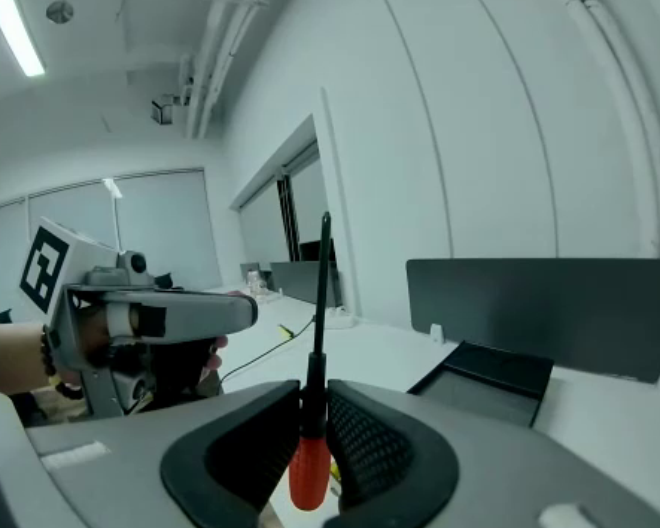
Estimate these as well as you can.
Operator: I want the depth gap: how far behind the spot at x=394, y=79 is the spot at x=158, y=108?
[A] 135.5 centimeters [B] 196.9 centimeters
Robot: [A]
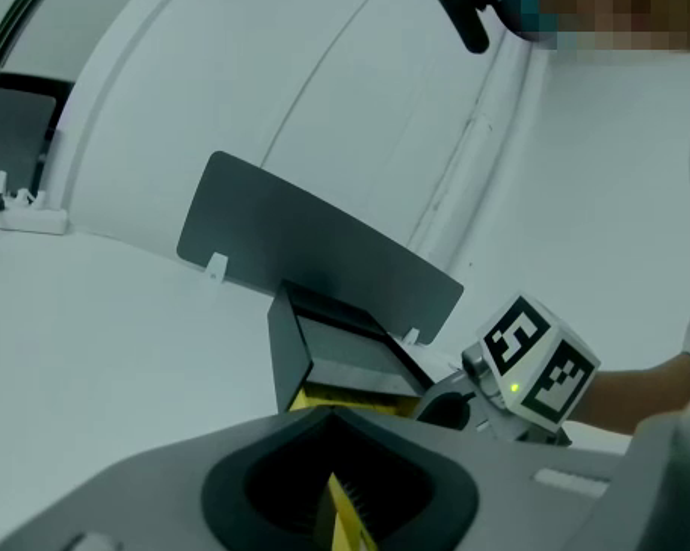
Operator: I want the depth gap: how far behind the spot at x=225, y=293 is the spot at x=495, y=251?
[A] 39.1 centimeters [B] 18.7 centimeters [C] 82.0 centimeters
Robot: [A]
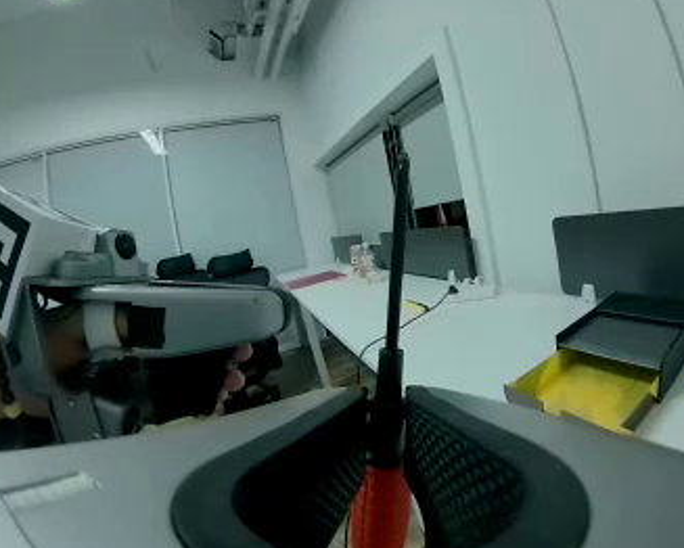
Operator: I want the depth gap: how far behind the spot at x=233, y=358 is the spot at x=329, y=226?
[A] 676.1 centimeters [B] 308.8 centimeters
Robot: [B]
